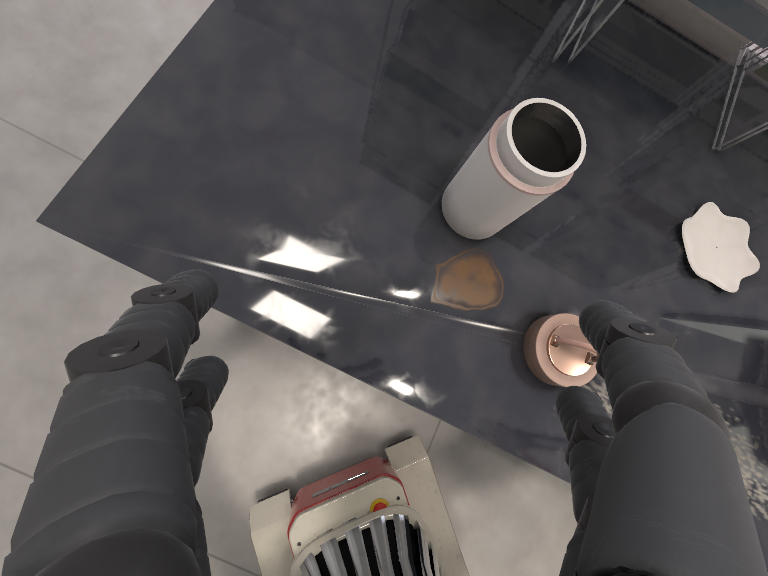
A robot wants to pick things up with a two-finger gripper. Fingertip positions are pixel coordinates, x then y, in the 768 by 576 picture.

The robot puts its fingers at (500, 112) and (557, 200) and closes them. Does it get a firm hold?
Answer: Yes

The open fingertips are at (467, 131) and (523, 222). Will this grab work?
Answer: No

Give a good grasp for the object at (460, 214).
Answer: [[485, 122], [560, 198]]

